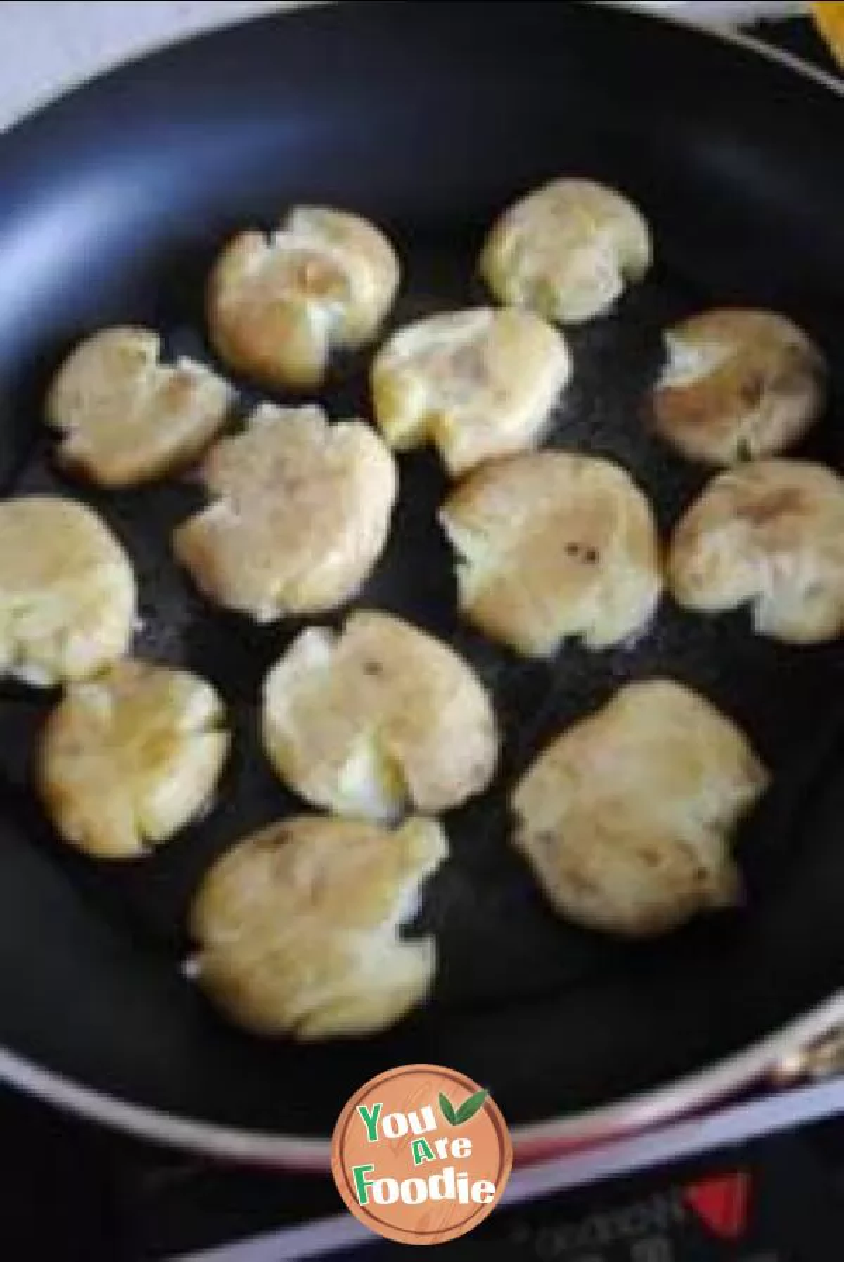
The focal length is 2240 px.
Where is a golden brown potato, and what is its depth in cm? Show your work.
Location: (639, 812)
Edges: (568, 916), (709, 705)
Span in the image = sqrt((709 - 568)**2 + (916 - 705)**2) = 254 px
Actual span ~ 6.0 cm
Distance = focal length * actual span / span in the image = 2240 * 6.0 / 254 = 52.9 cm
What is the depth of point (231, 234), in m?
0.651
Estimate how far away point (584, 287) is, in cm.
62.3
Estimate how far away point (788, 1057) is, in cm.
48.5
